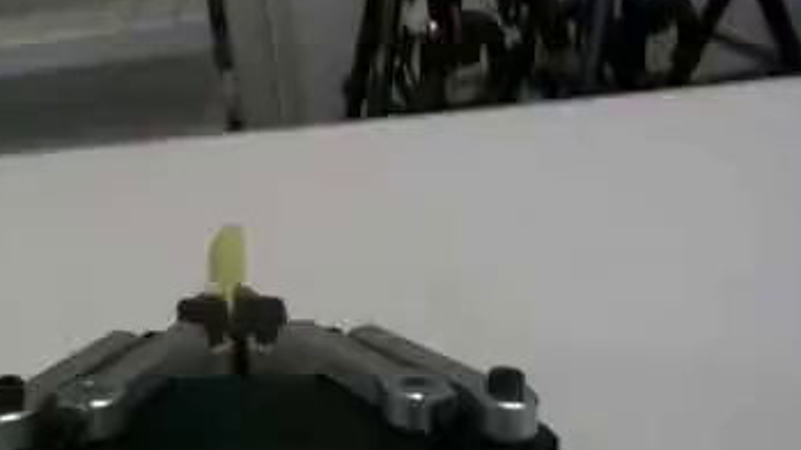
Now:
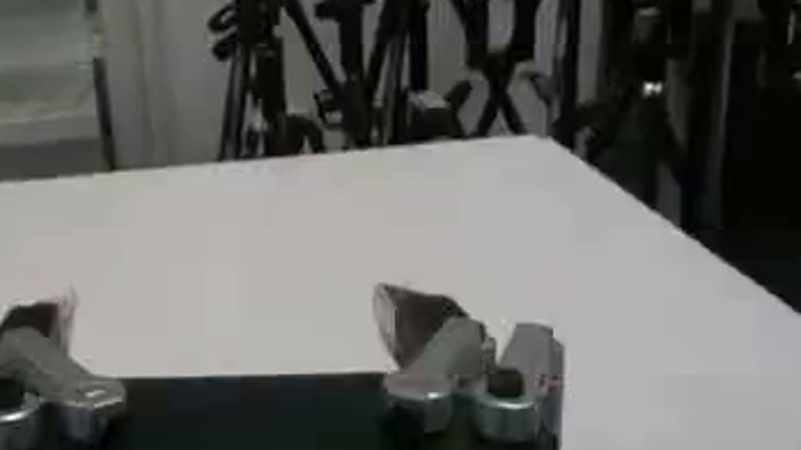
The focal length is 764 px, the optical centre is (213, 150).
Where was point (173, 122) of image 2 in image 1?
[292, 27]
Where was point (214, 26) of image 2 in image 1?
out of view
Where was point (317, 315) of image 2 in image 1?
out of view
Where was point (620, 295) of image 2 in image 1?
out of view
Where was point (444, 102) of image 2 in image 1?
out of view
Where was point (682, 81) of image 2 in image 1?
out of view
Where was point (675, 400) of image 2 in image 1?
out of view
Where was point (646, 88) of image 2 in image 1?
out of view
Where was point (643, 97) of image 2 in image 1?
out of view
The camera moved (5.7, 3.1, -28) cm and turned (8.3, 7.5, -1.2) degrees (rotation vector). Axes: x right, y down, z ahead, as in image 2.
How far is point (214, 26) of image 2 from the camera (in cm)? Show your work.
Match in image 1: out of view, so can't triangulate
Depth by eye ≈ 141.0 cm
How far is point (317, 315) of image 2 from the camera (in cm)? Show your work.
Match in image 1: out of view, so can't triangulate
Depth by eye ≈ 43.7 cm
